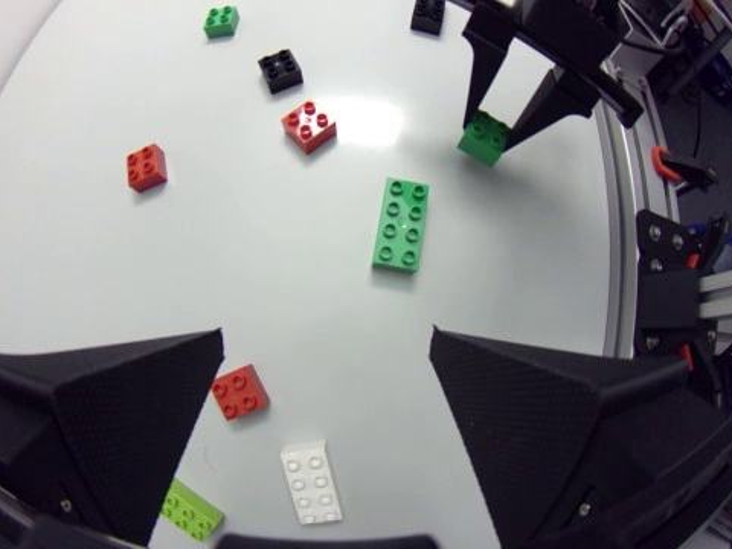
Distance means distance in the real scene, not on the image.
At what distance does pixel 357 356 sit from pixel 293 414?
6.4cm

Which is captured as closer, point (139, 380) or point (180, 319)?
point (139, 380)

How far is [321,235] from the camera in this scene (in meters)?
0.253

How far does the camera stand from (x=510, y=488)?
6.7 centimetres

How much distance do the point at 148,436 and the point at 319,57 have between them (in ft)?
1.061

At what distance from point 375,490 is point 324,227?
0.206m

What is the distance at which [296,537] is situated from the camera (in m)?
0.220

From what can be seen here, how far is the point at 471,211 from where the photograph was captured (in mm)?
261

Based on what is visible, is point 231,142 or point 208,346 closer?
point 208,346

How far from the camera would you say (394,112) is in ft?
0.886

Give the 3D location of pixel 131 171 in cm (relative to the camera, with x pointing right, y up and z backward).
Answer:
(-19.4, 8.4, -23.2)

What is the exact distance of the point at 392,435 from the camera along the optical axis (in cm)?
23.5

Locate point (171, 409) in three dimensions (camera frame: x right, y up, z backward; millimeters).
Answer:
(-48, -36, -74)

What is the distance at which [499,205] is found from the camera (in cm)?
26.2

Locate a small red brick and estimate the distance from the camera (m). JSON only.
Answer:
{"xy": [240, 392], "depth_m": 0.216}

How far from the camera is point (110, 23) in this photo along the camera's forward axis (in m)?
0.282

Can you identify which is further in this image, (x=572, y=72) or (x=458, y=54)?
(x=458, y=54)

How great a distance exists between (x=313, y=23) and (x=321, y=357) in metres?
0.318
